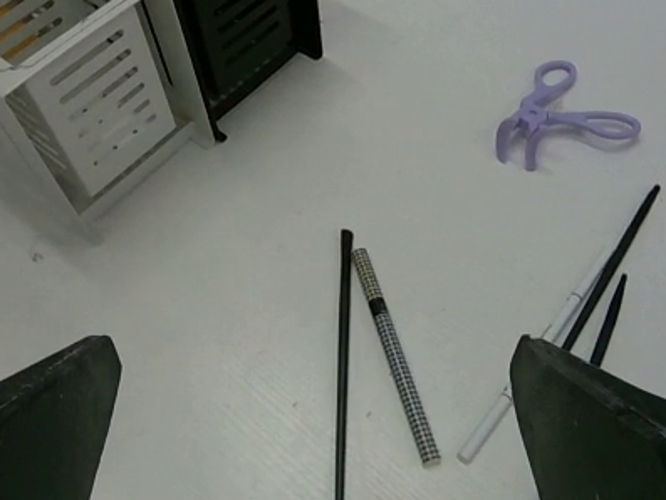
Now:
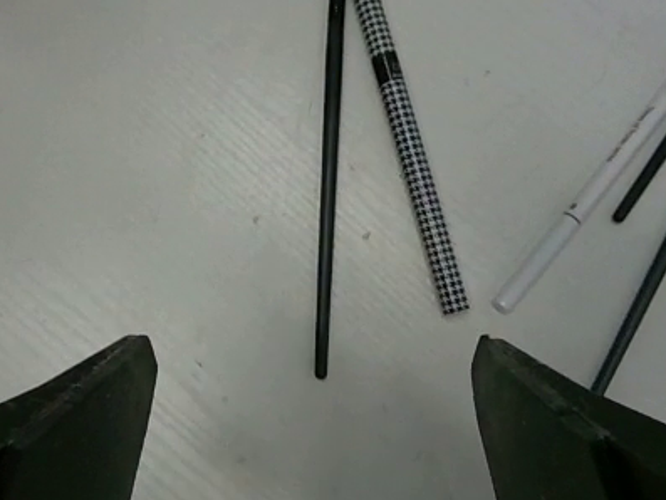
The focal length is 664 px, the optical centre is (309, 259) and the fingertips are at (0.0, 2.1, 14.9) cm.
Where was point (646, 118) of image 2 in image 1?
[549, 331]
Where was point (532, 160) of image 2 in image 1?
[476, 360]
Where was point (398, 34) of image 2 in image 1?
[384, 288]
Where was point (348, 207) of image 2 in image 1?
[356, 396]
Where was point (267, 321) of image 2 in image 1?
[301, 473]
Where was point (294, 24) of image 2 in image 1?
[319, 284]
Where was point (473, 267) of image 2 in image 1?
[441, 431]
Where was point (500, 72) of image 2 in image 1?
[452, 309]
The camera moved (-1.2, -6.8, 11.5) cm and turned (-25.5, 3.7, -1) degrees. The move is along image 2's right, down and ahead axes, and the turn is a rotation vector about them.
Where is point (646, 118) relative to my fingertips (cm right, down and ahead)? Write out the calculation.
In image 1: (549, 331)
Lens distortion: small
Without the rotation = (549, 331) rotated by (25.5, -3.7, 1) degrees = (513, 32)
Disparity in x = 513 - 646 = -133 px
Pixels from centre = 513 - 309 = 204 px
Depth = (focal length * move right - pixels from centre * move ahead) / disparity = (664 * (-1.2) - 204 * 11.5) / (-133) = (-796.8 - 2346) / (-133) = -3142.8 / (-133) = 23.6 cm
Right of the camera ~ 12.1 cm
Down from the camera ~ -5.1 cm
Offset = (right, down, depth) - fingertips = (12.1, -5.1, 23.6) - (0.0, 2.1, 14.9) = (12.1, -7.2, 8.7) cm
Between the fingers? no
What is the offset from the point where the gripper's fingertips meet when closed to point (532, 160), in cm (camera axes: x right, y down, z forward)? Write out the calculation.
In image 1: (476, 360)
Lens distortion: small
Without the rotation = (476, 360) rotated by (25.5, -3.7, 1) degrees = (436, 61)
Disparity in y = 61 - 160 = -99 px
Pixels from centre = 61 - 259 = -198 px
Depth = (focal length * move down - pixels from centre * move ahead) / disparity = (664 * (-6.8) - (-198) * 11.5) / (-99) = (-4515.2 - (-2277)) / (-99) = -2238.2 / (-99) = 22.6 cm
Right of the camera = (x - centre x) * depth / focal length = (532 - 309) * 22.6 / 664 = 7.6 cm
Down from the camera = (y - centre y) * depth / focal length = (160 - 259) * 22.6 / 664 = -3.4 cm
Offset = (right, down, depth) - fingertips = (7.6, -3.4, 22.6) - (0.0, 2.1, 14.9) = (7.6, -5.5, 7.7) cm
Between the fingers? no
